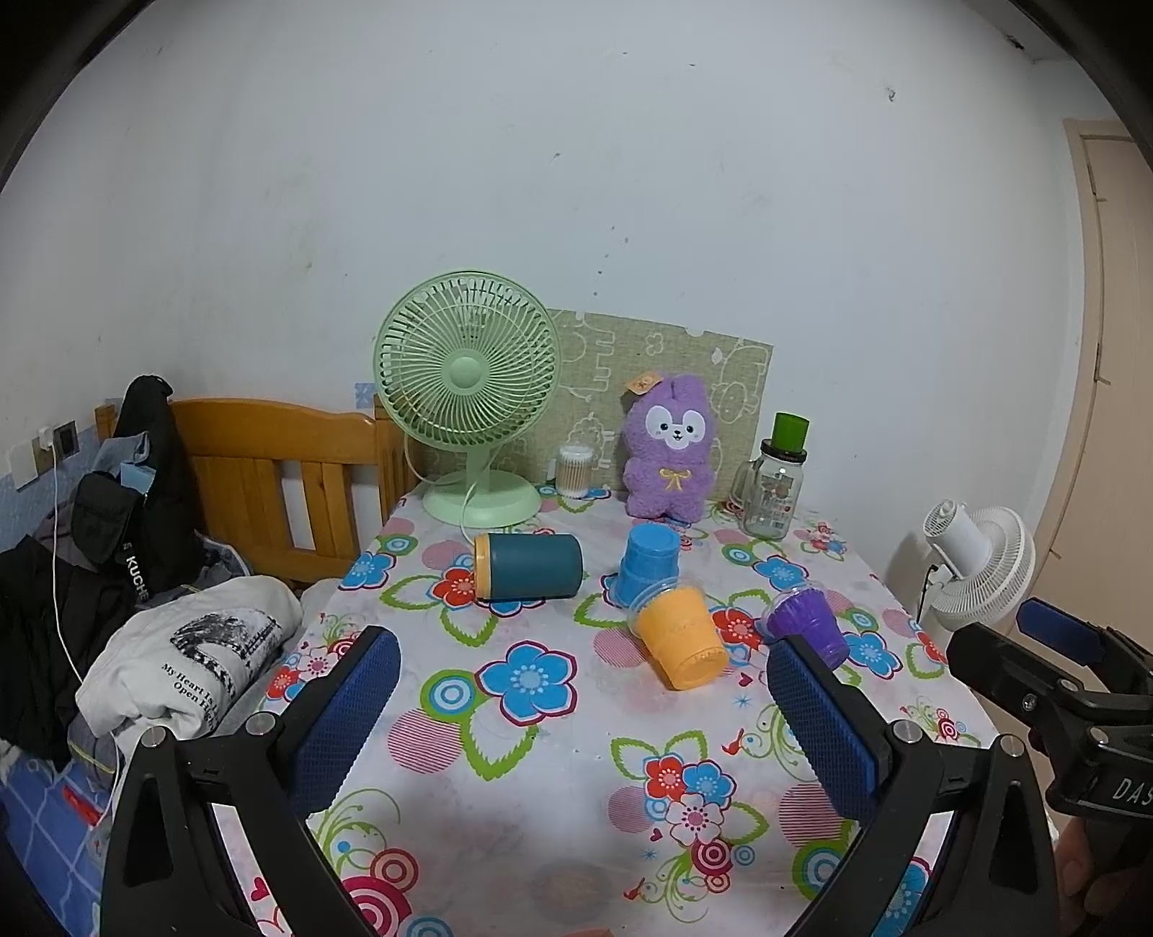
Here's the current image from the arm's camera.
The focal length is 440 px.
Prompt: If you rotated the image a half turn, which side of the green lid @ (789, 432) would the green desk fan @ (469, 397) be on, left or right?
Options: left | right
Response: right

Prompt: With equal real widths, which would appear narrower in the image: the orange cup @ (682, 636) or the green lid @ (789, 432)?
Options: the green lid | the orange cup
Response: the green lid

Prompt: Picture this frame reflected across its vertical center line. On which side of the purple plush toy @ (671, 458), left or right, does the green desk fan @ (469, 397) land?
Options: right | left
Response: right

